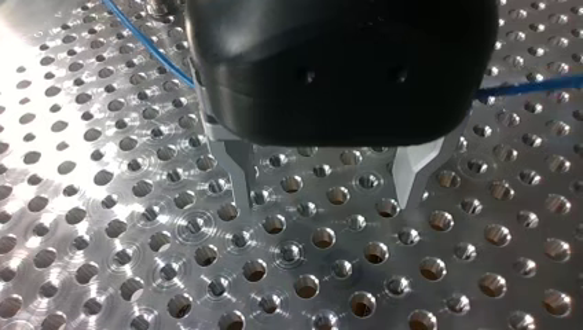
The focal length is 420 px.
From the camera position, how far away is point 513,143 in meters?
0.18

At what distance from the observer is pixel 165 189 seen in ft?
0.58

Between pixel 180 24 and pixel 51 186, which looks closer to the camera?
pixel 51 186

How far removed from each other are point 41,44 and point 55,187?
11.2cm

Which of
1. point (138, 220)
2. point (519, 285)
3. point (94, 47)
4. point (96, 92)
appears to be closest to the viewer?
point (519, 285)

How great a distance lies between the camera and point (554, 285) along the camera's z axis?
0.468 ft

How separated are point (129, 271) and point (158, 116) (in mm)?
80

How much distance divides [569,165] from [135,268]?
17.6cm

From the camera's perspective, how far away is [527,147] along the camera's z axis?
176mm

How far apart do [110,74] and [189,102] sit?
53 mm

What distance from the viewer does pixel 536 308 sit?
13.9cm

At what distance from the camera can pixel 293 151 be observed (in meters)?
0.18

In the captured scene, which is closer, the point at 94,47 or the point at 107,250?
the point at 107,250

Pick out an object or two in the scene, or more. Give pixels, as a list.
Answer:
- blue cable (140, 37)

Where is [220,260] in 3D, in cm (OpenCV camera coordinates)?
(-2.8, 3.1, 15.7)

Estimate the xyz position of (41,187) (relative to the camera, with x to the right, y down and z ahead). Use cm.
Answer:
(-11.1, 0.4, 18.4)

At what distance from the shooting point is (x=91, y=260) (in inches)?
6.37

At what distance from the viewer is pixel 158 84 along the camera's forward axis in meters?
0.22
